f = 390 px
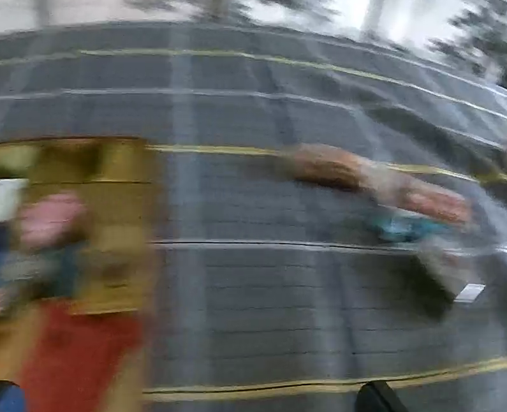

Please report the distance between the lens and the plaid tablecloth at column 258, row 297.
26 centimetres
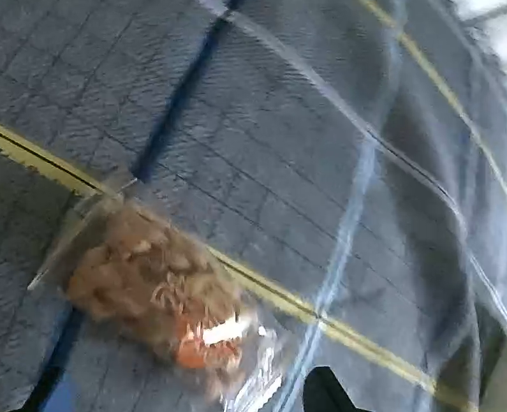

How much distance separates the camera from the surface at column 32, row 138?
12 centimetres
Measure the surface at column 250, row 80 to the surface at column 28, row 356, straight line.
15 centimetres
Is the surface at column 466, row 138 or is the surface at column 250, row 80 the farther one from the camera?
The surface at column 466, row 138
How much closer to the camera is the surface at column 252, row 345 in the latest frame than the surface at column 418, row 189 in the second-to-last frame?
21 centimetres
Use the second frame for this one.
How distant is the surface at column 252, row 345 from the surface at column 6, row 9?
17 centimetres
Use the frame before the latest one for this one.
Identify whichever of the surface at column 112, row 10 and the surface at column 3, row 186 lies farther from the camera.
The surface at column 112, row 10
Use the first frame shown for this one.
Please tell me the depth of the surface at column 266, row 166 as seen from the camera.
35 centimetres
